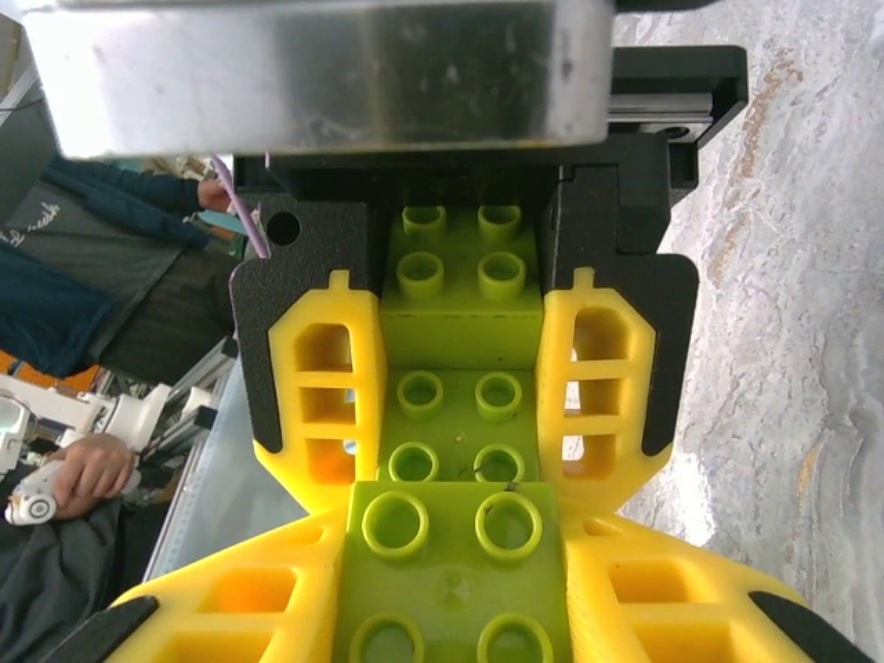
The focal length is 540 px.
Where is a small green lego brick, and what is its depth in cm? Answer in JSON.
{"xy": [456, 424], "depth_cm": 10.7}
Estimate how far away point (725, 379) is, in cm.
20.4
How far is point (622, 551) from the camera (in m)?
0.071
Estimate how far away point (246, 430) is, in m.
0.626
